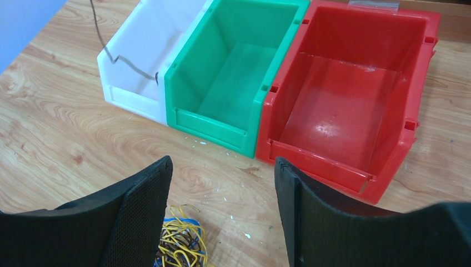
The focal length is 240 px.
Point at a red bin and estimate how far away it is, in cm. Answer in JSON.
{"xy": [339, 124], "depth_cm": 27.5}
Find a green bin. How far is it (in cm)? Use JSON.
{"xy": [220, 76], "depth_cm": 34.7}
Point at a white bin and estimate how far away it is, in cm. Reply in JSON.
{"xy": [149, 39], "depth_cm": 37.0}
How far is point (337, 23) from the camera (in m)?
0.263
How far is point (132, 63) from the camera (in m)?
0.358
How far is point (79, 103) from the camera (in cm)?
40.8
